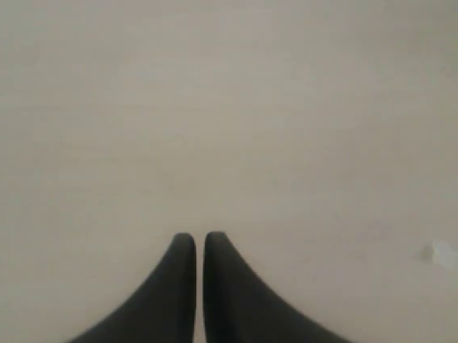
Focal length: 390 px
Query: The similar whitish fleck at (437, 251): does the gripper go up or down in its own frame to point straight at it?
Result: In the gripper's own frame, the vertical direction toward the similar whitish fleck at (437, 251) is down.
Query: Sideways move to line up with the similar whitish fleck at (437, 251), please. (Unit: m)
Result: Close to 0.178 m right.
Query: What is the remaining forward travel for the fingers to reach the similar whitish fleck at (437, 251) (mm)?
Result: The similar whitish fleck at (437, 251) is 161 mm ahead.
